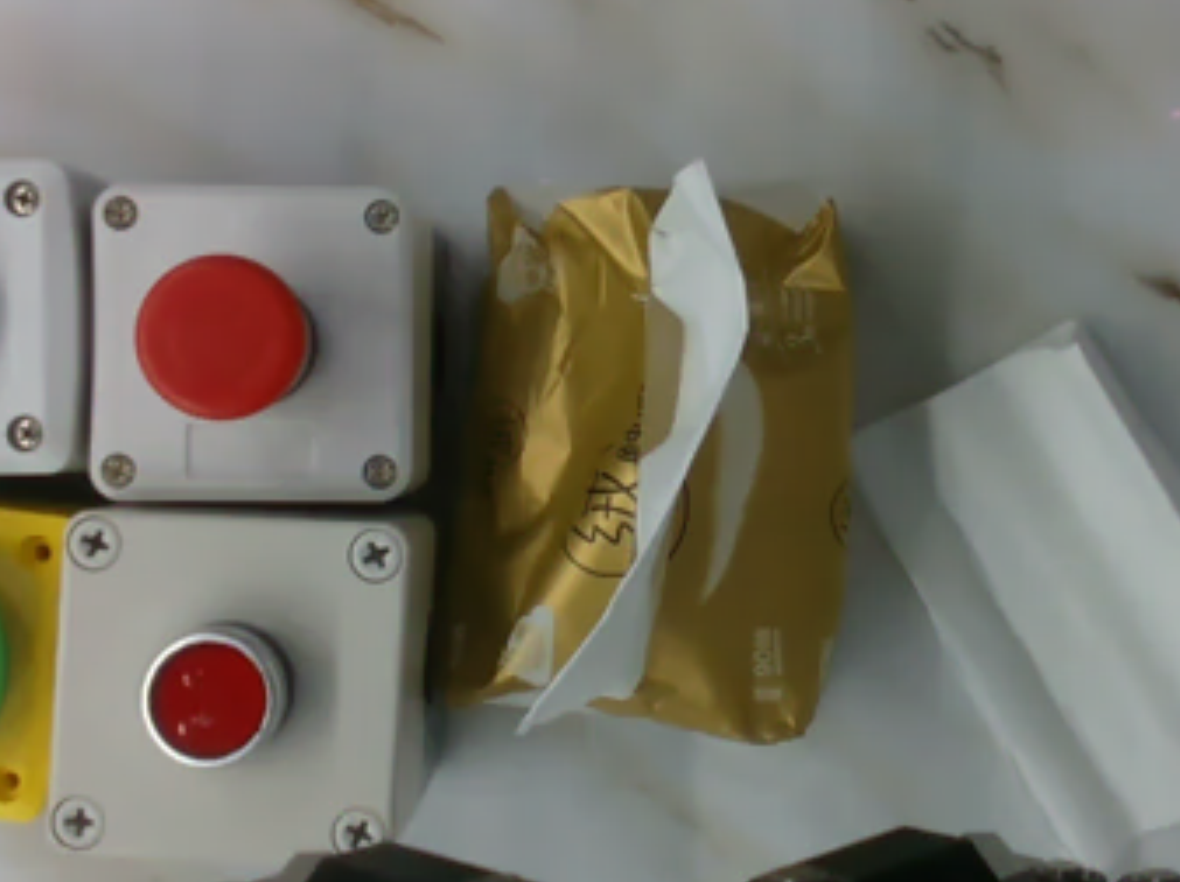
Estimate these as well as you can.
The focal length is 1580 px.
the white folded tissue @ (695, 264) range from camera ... 33.8 cm
